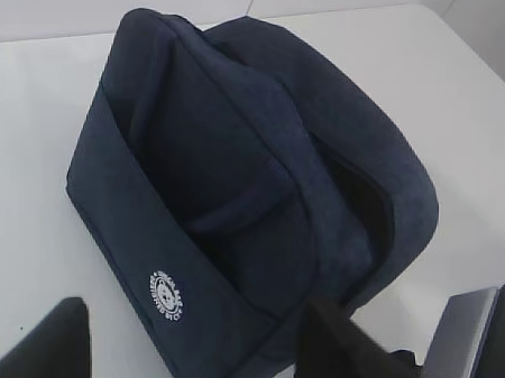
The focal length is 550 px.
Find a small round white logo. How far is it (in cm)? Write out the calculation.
Location: (167, 298)
Opposite edges: (154, 272), (178, 320)
Size in pixels = √((178 − 154)² + (320 − 272)²) = 54 px
Real size ≈ 3.5 cm
Depth = focal length × real size ÷ size in pixels = 550 × 3.5 ÷ 54 = 35.6 cm
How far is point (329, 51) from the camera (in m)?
0.69
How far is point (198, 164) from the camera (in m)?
0.30
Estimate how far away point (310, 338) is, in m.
0.11
